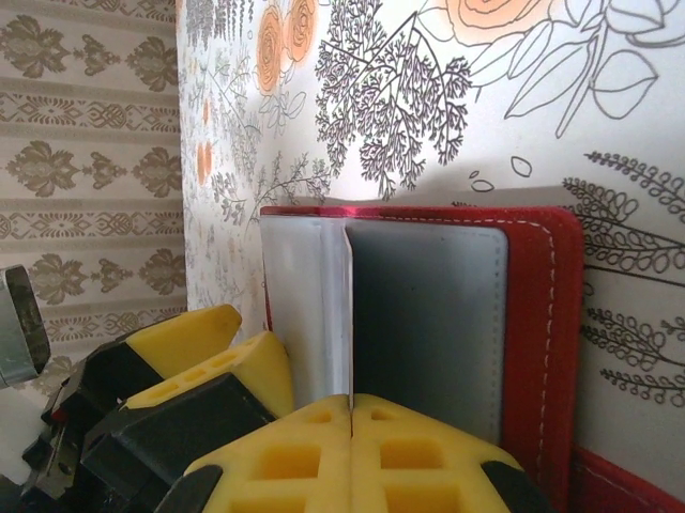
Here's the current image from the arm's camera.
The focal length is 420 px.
(1) From this vantage point, how far off is the surface at <173, 261>?
Solution: Close to 61.0cm.
(2) What's the range from the camera to the surface at <522, 352>?
Solution: 6.8cm, roughly.
(3) How far is the surface at <608, 372> from me, looking through this camera?
Solution: Roughly 6.7cm from the viewpoint.
(4) What's the front-to-back distance from the surface at <442, 382> to the surface at <117, 462>, relative to the camera?
Solution: Roughly 4.3cm farther from the camera.
(5) For this image, determine the depth of the surface at <244, 266>.
Solution: Close to 26.9cm.
